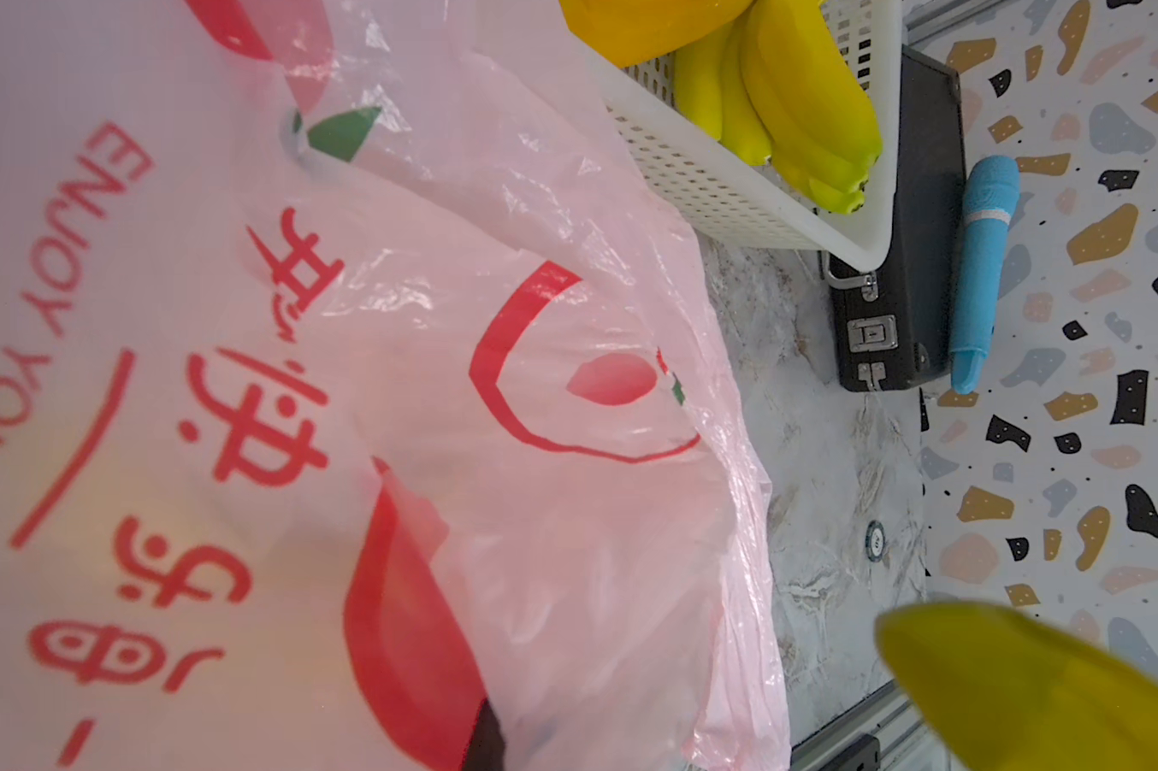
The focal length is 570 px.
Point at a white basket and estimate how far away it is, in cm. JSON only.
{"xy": [721, 183], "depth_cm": 29.4}
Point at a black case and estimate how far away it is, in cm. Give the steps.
Location: (892, 308)
Edges: (880, 388), (913, 50)
Apparent span = √((913 - 880)² + (388 - 50)²) = 340 px
Actual span ≈ 30.1 cm
Distance = focal length · actual span / apparent span = 570 · 30.1 / 340 = 50.5 cm
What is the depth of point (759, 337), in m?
0.48
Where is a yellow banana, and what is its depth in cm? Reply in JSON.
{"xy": [704, 73], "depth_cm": 39.5}
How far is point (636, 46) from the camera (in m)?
0.33
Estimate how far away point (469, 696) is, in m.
0.12
